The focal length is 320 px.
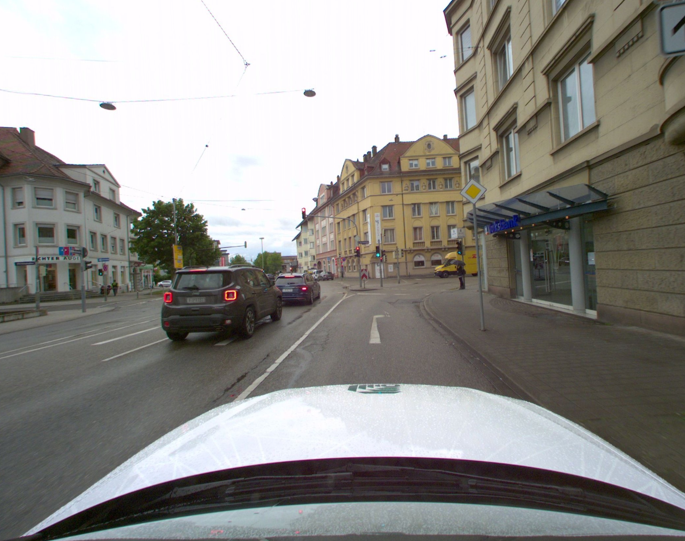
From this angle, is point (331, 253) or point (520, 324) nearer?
point (520, 324)

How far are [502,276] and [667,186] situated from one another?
24.9 feet

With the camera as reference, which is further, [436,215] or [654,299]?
[436,215]

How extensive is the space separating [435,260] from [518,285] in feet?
124

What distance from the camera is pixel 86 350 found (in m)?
7.21

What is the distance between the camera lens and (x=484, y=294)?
44.7 ft

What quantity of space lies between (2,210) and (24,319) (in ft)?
74.3

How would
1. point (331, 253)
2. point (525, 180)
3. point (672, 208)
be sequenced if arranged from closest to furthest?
point (672, 208), point (525, 180), point (331, 253)

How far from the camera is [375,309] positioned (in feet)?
36.8

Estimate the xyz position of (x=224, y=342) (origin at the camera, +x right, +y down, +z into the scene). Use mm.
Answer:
(-2424, 1489, 7002)

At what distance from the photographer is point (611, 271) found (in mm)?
6381

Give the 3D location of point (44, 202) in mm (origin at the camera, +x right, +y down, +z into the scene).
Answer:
(-26679, -6126, 31305)

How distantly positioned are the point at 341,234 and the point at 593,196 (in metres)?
49.3

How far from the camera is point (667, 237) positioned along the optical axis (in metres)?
5.01

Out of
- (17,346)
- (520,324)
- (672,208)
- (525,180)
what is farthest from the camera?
(525,180)

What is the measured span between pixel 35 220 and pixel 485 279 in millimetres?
37799

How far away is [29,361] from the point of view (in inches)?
259

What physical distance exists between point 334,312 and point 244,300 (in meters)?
4.21

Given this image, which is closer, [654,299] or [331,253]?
[654,299]

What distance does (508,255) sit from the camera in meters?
11.7

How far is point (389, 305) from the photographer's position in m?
12.0

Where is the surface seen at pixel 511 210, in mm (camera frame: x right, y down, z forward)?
(4629, -1609, 8239)

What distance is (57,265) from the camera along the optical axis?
111 ft
